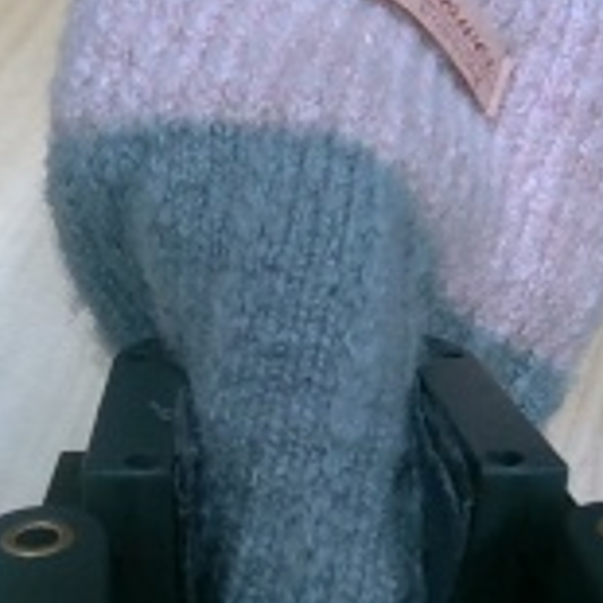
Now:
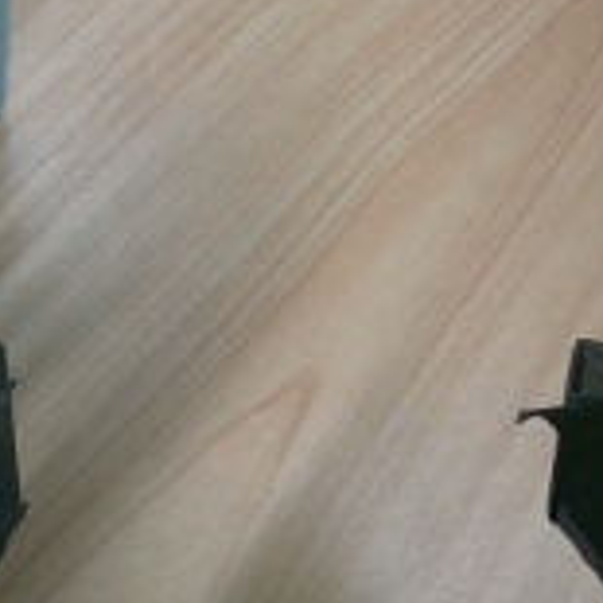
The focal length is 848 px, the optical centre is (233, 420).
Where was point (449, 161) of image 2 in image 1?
out of view
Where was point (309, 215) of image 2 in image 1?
out of view
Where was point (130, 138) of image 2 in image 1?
out of view
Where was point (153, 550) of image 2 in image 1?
out of view
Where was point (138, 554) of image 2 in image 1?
out of view
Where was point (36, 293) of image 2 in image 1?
out of view
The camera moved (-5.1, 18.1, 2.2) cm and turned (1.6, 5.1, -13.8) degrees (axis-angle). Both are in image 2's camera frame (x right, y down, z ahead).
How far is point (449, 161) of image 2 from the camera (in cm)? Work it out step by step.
Match in image 1: out of view, so can't triangulate
Depth by eye ≈ 16.5 cm
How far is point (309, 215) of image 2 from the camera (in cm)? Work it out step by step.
Match in image 1: out of view, so can't triangulate
Depth by eye ≈ 15.3 cm
